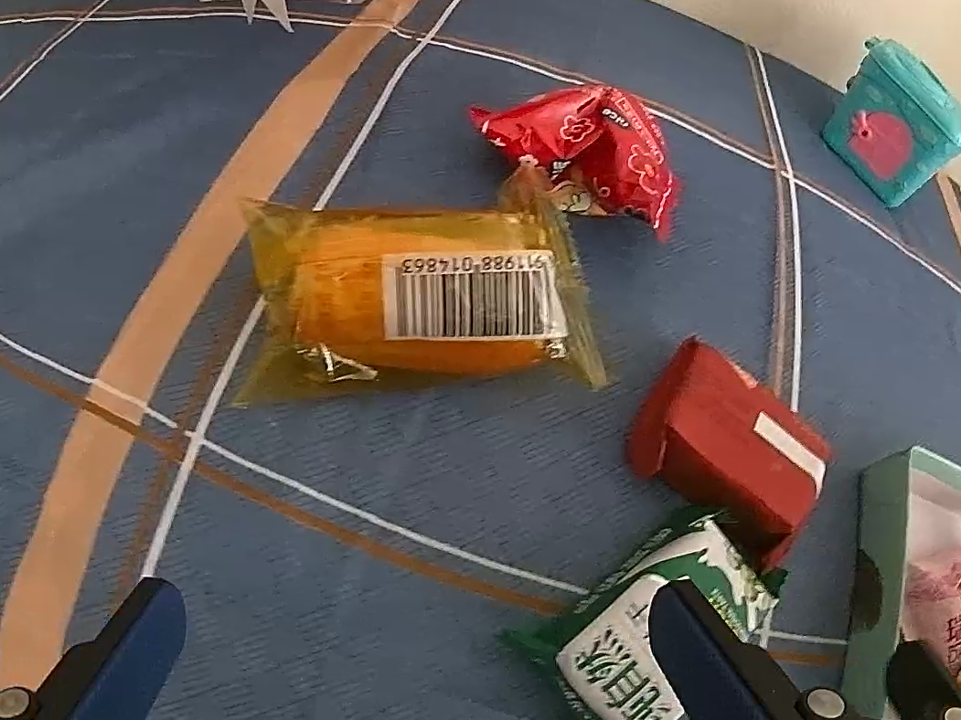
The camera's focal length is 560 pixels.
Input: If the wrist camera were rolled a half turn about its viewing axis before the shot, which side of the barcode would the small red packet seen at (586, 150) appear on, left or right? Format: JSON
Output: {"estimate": "left"}
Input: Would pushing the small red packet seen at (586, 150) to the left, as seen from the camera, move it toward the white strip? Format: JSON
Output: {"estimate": "no"}
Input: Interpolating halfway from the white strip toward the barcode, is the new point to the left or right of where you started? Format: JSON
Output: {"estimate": "left"}
